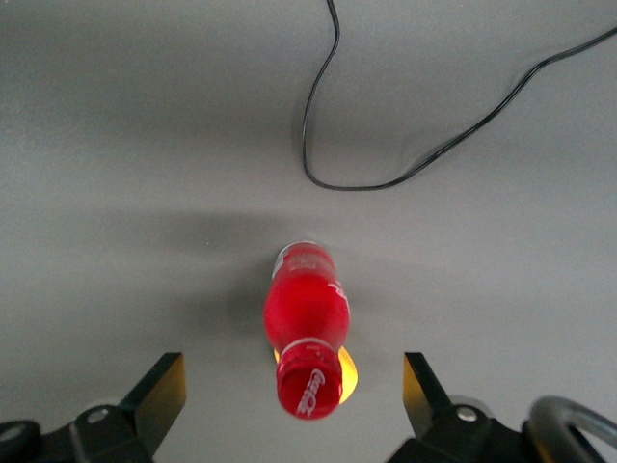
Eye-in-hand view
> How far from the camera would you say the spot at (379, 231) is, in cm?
Maybe 32.8 centimetres.
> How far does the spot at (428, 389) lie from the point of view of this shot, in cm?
Looks like 10.9 centimetres.
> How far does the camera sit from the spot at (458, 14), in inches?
Roughly 12.0 inches from the viewpoint.
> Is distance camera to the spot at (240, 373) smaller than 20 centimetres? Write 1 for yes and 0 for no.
0
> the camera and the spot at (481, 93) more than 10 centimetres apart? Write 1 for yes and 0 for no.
1
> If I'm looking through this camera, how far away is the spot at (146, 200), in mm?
The depth is 311 millimetres.
